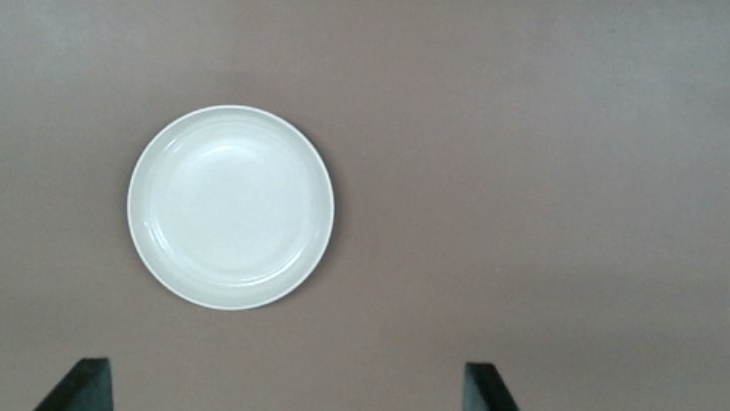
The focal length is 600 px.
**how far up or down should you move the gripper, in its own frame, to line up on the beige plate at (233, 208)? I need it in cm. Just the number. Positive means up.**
-4.2

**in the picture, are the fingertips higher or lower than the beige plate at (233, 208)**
lower

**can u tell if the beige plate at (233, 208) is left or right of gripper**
left

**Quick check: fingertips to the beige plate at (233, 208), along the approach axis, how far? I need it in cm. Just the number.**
43.5

